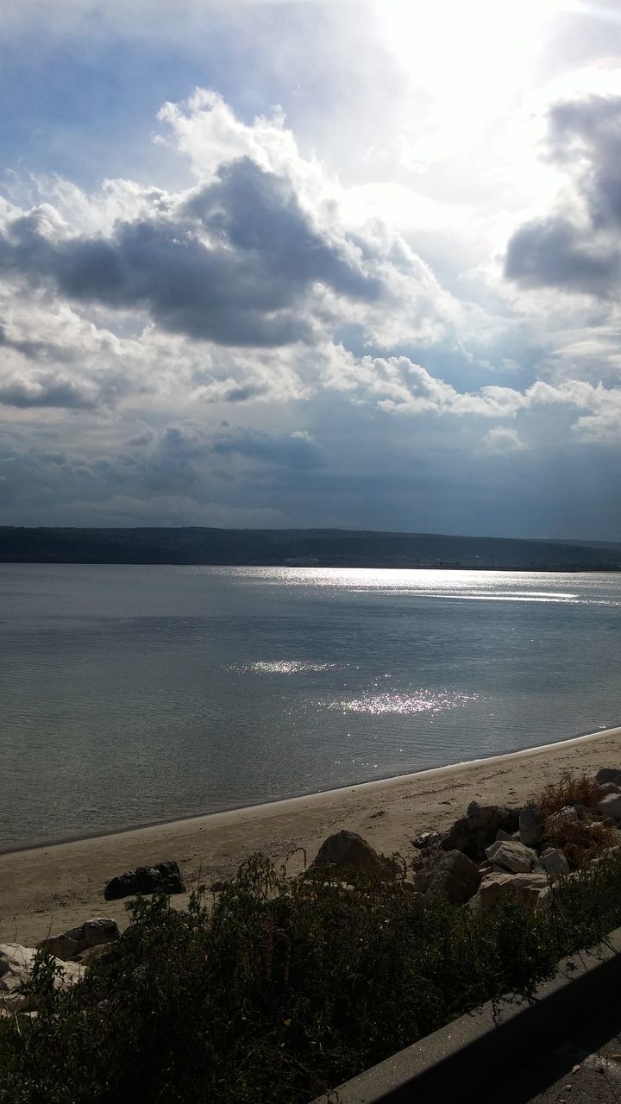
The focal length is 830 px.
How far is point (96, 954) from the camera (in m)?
5.90
